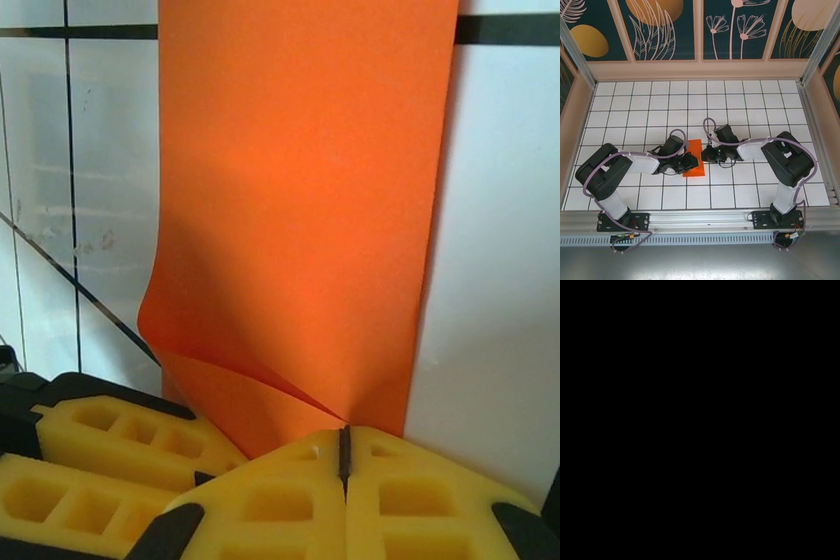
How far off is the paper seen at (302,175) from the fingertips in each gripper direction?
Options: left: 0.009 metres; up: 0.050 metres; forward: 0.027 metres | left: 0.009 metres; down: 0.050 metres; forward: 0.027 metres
left: 0.009 metres; up: 0.050 metres; forward: 0.027 metres
